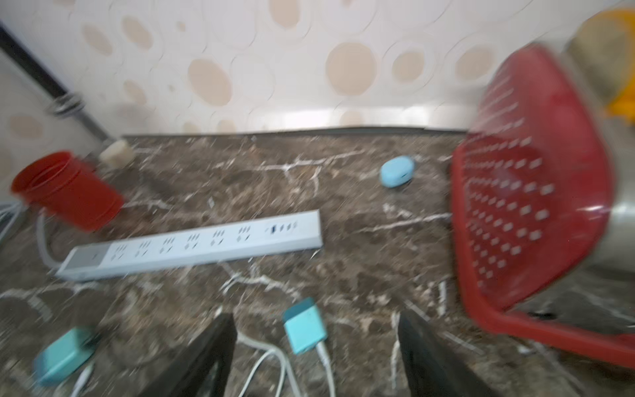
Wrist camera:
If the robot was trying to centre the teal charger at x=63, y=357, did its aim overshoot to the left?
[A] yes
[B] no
[B]

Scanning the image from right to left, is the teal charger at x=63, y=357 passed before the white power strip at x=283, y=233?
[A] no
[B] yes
[A]

